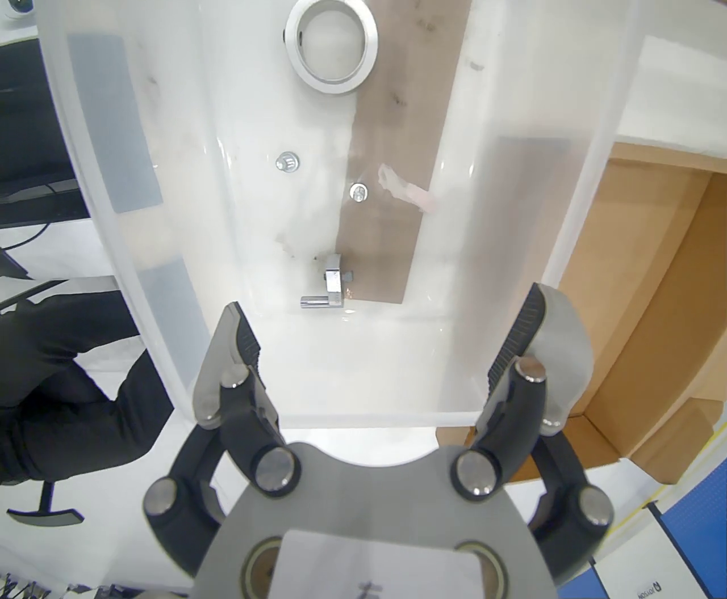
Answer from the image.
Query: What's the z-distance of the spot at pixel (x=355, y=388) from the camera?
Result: That's 7.3 inches.
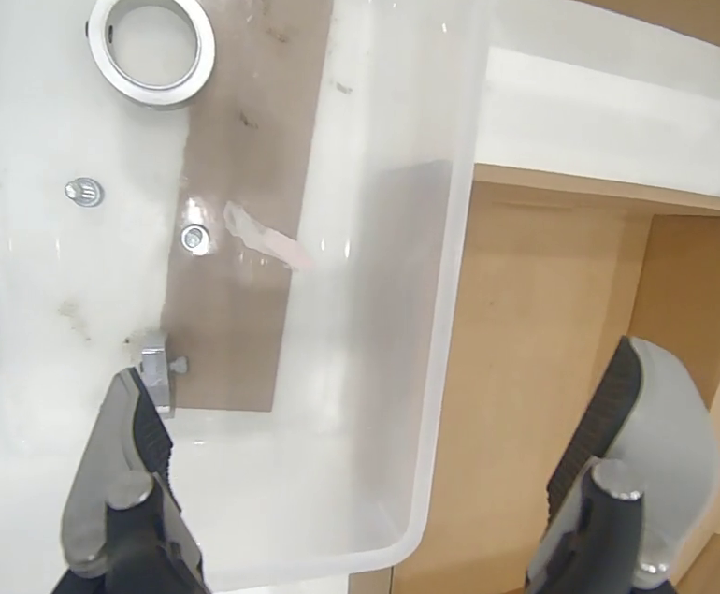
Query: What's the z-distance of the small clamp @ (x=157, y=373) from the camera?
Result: That's 8.8 inches.
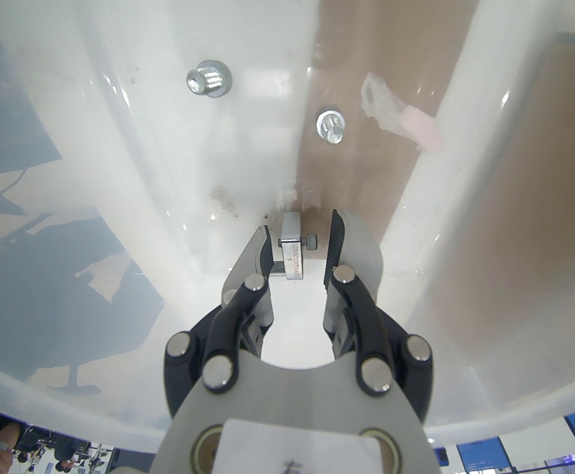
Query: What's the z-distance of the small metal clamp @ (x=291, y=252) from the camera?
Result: That's 4.5 inches.
